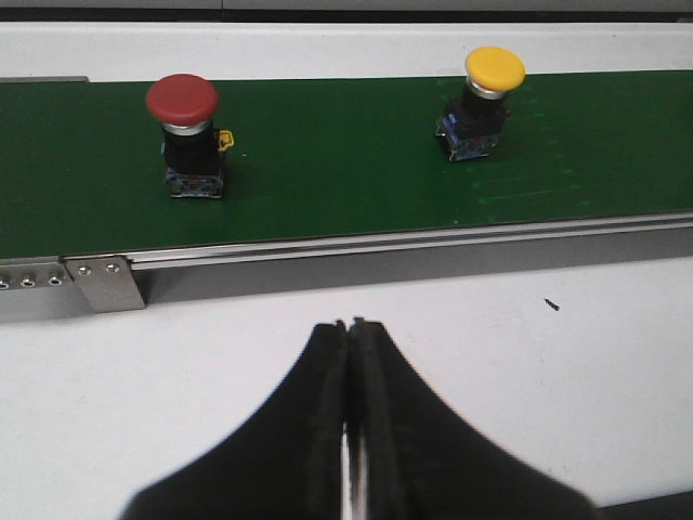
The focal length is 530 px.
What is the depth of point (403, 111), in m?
0.410
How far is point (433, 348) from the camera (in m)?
0.379
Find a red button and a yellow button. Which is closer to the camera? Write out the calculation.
Red button: pixel (181, 100), depth ≈ 29.1 cm
Yellow button: pixel (494, 67), depth ≈ 33.5 cm
Comparison: 29.1 < 33.5
Answer: red button
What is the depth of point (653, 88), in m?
0.456
